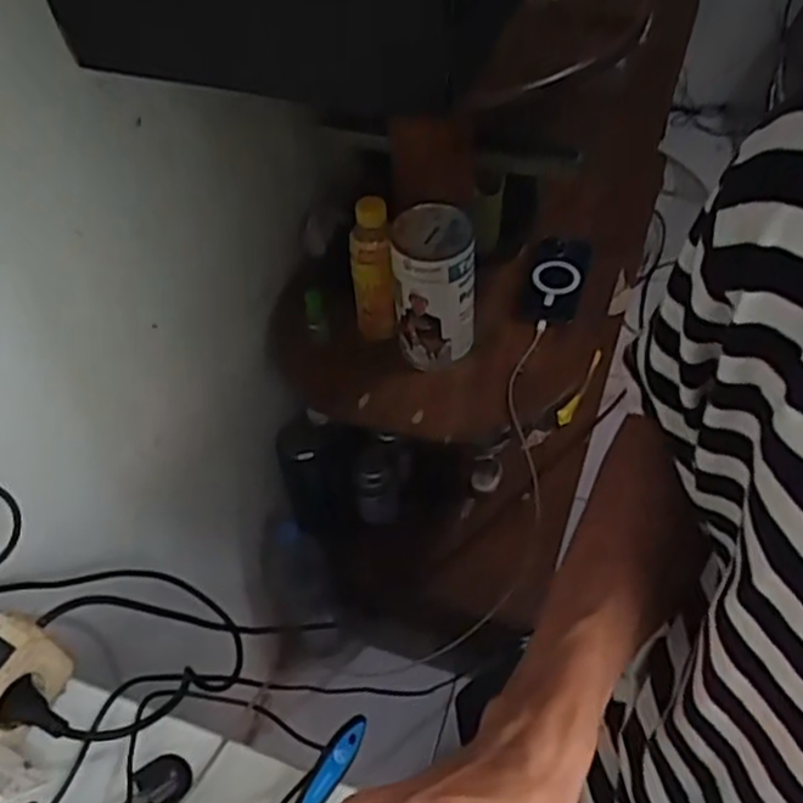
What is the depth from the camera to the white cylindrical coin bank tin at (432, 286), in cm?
89.6
